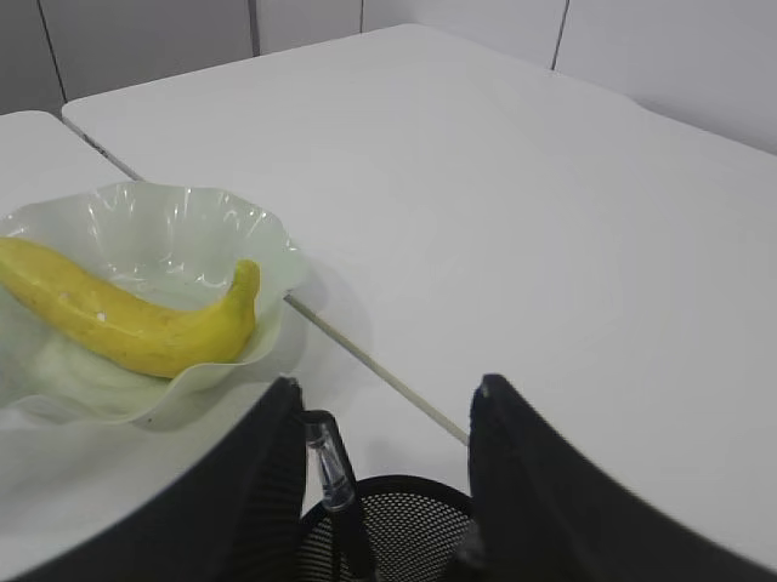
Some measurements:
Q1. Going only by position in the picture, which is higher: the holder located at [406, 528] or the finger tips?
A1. The finger tips are higher in the picture.

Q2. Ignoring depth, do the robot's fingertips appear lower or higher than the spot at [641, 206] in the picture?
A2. In the picture, the robot's fingertips appear lower than the spot at [641, 206].

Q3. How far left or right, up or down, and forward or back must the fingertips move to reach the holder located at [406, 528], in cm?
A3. To get to the holder located at [406, 528]: 0.8 centimeters right, 10.5 centimeters down and 6.1 centimeters forward.

